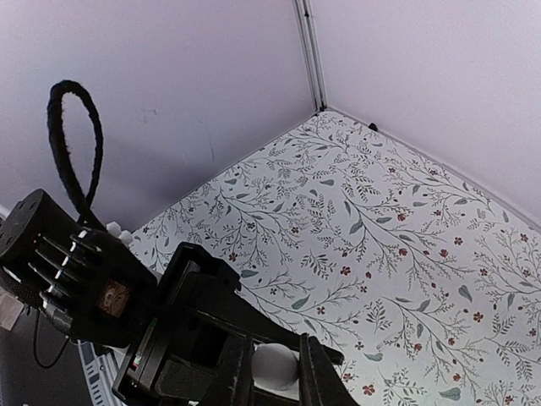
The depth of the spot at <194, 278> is 0.14 m.
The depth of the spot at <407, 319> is 0.38 m.
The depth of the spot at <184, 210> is 0.65 m.
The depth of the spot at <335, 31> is 0.61 m.
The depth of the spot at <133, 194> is 0.66 m.
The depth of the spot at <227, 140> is 0.74 m.
